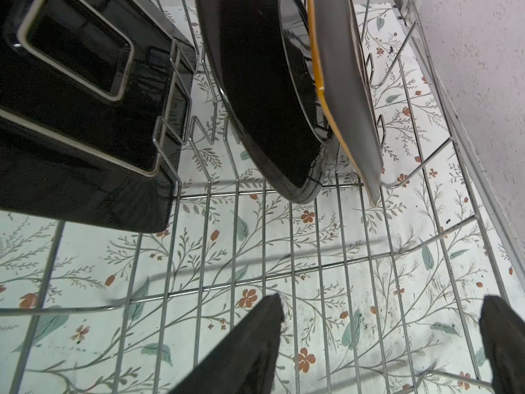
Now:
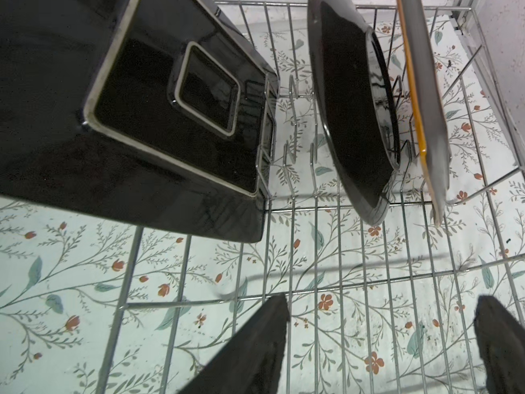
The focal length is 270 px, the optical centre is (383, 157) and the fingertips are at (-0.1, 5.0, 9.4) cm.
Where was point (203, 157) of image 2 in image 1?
[72, 121]
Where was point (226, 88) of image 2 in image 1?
[112, 46]
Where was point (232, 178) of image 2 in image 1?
[116, 151]
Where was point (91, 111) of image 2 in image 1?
out of view
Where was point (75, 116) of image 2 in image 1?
out of view
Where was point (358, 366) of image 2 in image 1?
[285, 366]
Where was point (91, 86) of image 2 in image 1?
out of view
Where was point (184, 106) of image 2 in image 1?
[38, 54]
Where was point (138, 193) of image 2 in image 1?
out of view
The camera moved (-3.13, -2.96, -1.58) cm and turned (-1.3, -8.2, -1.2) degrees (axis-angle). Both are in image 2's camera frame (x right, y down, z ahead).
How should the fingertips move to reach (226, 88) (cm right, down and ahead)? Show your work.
Same point in image 1: (112, 46)
Lens distortion: small
With the camera's turn undone = (112, 46) rotated by (1.3, 8.2, 1.2) degrees = (180, 48)
Shift in x = 180 - 226 = -46 px
Pixels from centre = 180 - 383 = -203 px
Depth = (focal length · move right - pixels from centre · move ahead) / shift = (270 · (-3.13) - (-203) · (-1.58)) / (-46) = (-845.1 - 320.74) / (-46) = -1165.84 / (-46) = 25.3 cm
Right of the camera ≈ -14.7 cm
Down from the camera ≈ -6.1 cm
From the fingertips = (right, down, depth) - fingertips = (-14.7, -6.1, 25.3) - (-0.1, 5.0, 9.4) = (-14.6, -11.1, 15.9) cm
Between the fingers? no
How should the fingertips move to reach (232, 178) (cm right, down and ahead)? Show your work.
Same point in image 1: (116, 151)
Lens distortion: small
With the camera's turn undone = (116, 151) rotated by (1.3, 8.2, 1.2) degrees = (183, 141)
Shift in x = 183 - 232 = -49 px
Pixels from centre = 183 - 383 = -200 px
Depth = (focal length · move right - pixels from centre · move ahead) / shift = (270 · (-3.13) - (-200) · (-1.58)) / (-49) = (-845.1 - 316) / (-49) = -1161.1 / (-49) = 23.7 cm
Right of the camera ≈ -13.3 cm
Down from the camera ≈ 1.7 cm
From the fingertips = (right, down, depth) - fingertips = (-13.3, 1.7, 23.7) - (-0.1, 5.0, 9.4) = (-13.2, -3.3, 14.3) cm
Between the fingers? no
